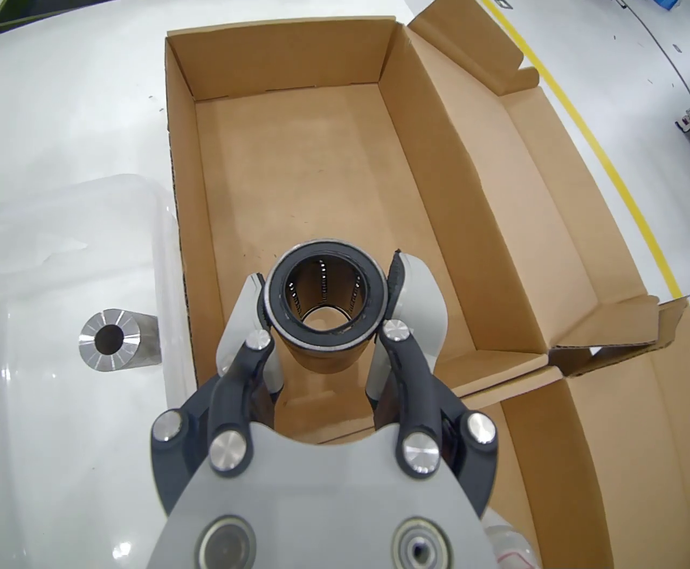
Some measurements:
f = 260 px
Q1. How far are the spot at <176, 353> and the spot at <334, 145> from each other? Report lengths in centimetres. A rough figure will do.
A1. 23 centimetres

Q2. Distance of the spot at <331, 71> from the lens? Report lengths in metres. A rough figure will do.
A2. 0.26 metres

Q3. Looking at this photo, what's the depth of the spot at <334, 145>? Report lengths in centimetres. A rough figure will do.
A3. 26 centimetres

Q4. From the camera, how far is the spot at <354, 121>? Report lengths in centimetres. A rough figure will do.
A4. 27 centimetres

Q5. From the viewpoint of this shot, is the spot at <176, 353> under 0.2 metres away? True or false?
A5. True

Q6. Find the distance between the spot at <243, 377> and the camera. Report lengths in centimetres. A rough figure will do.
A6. 8 centimetres

